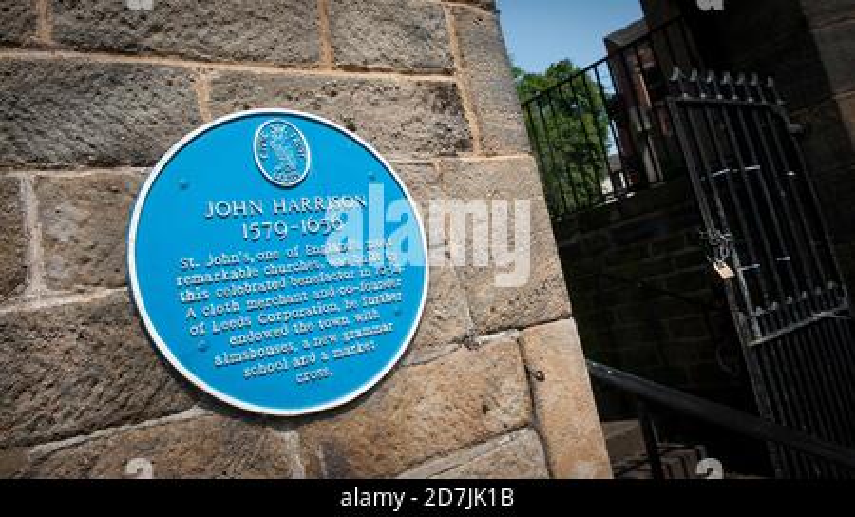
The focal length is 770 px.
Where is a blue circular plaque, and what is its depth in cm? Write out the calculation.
Pixel: (276, 263)
Edges: (185, 137), (371, 384)
Span in pixels = sqrt((371 - 185)**2 + (384 - 137)**2) = 309 px
True span ~ 54.0 cm
Depth = focal length * true span / span in pixels = 770 * 54.0 / 309 = 134.6 cm
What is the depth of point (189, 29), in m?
1.353
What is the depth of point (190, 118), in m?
1.328
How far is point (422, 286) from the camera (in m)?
1.430
